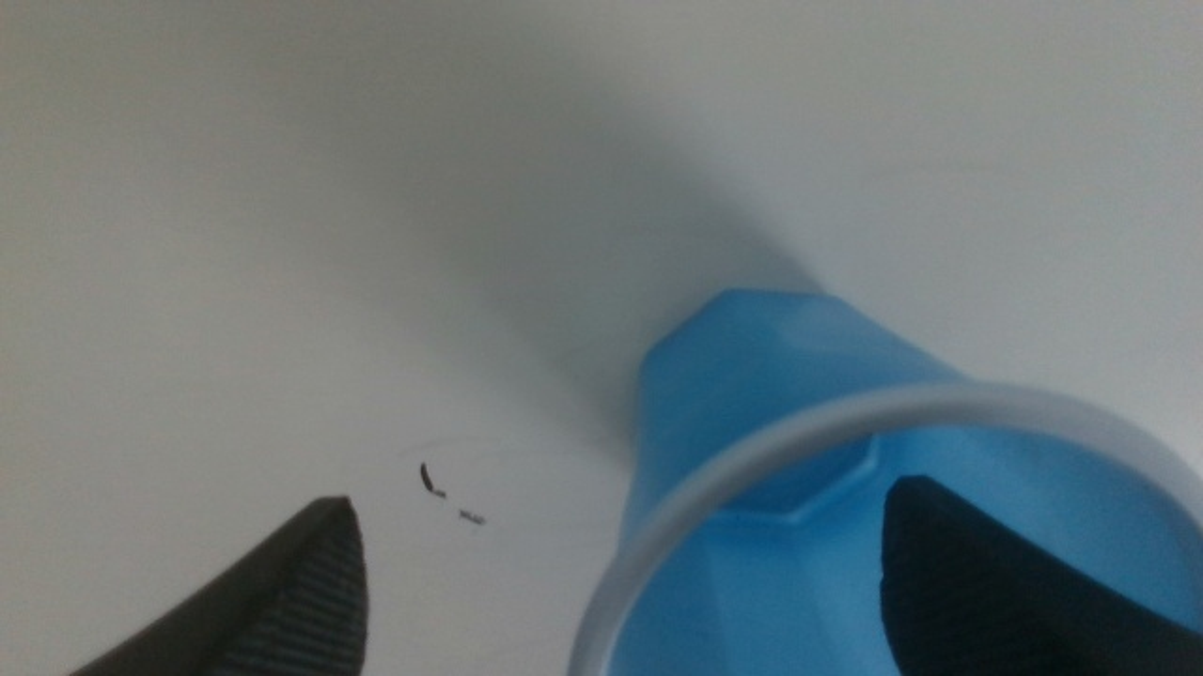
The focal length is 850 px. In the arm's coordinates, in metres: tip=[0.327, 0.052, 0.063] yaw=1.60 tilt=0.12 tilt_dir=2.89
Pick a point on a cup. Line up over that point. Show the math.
Cup: at (754, 406)
Where the gripper would land: (619, 424)
Gap right in the picture: about 0.026 m
Gap up in the picture: about 0.004 m
Picture right, in the arm's axes = (cos(yaw), sin(yaw)) = (cos(1.60), sin(1.60)) = (-0.029, 1.000)
Picture up, in the arm's axes = (-sin(yaw), cos(yaw)) = (-1.000, -0.029)
Move = gap right * picture right + gap up * picture up = 0.026 * (-0.029, 1.000) + 0.004 * (-1.000, -0.029) = (-0.005, 0.026) m
Target = tip + move = (0.327, 0.052) + (-0.005, 0.026) = (0.322, 0.078) m
Distance to move = sqrt((-0.005)^2 + 0.026^2) = 0.026 m
Lined up before moving (within 0.02 m)? 0.026 >= 0.02, so no
